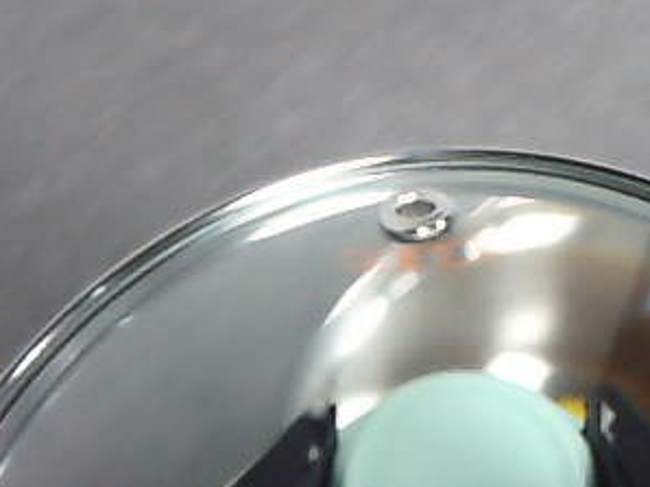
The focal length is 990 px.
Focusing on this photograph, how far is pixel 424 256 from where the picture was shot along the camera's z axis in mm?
169

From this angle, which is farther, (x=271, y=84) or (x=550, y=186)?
(x=271, y=84)

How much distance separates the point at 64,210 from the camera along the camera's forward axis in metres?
0.503

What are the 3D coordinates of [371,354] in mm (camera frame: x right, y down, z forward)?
(8, 18, 160)

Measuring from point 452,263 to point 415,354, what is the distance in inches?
0.71

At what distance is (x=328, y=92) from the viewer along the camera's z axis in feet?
1.762

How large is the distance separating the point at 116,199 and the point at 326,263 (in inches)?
13.76

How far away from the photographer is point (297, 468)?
0.104 m

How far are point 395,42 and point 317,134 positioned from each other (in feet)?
0.263

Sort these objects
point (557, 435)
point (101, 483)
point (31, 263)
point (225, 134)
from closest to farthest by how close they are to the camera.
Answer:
point (557, 435) < point (101, 483) < point (31, 263) < point (225, 134)

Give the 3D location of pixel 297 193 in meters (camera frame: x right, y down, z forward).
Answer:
(-0.005, -0.009, 0.178)

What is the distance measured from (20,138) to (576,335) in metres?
0.424

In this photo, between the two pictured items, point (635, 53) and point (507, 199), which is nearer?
point (507, 199)

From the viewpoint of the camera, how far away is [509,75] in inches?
21.16

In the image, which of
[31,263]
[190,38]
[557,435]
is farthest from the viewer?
[190,38]

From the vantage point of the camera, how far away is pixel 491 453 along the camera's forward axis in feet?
0.345

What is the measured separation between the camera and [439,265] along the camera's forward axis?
16.8 cm

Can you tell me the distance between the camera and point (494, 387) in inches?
4.32

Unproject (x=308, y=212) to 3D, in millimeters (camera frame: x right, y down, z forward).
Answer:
(-3, -5, 176)

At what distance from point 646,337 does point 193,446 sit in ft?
0.246

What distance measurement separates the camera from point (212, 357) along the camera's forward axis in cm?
16.4

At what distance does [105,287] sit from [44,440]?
2.6 cm
